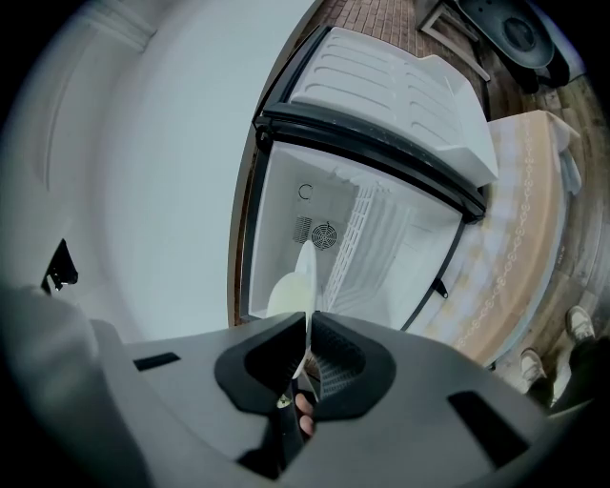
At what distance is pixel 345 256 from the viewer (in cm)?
35.4

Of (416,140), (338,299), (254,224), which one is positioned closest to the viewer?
(416,140)

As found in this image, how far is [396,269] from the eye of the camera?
417mm

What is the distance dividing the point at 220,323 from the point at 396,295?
94.4cm

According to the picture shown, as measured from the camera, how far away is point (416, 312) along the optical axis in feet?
1.046

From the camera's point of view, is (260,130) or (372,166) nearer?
(260,130)

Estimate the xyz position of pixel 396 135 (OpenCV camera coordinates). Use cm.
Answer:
(12.3, -14.4, 15.0)

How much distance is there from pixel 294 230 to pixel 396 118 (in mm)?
384

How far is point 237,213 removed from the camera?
58.5 centimetres

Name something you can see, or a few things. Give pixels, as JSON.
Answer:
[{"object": "plate", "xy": [307, 287]}]

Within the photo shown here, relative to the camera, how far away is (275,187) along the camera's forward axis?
10.03 inches

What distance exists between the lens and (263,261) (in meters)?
0.327

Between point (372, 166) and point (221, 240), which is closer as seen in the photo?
point (372, 166)

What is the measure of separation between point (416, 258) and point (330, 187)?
1.070ft

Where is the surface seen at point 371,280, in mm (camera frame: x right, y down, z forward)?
(249, 149, 513)

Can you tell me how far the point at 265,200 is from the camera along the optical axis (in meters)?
0.239

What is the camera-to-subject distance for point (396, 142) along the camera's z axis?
0.500 feet
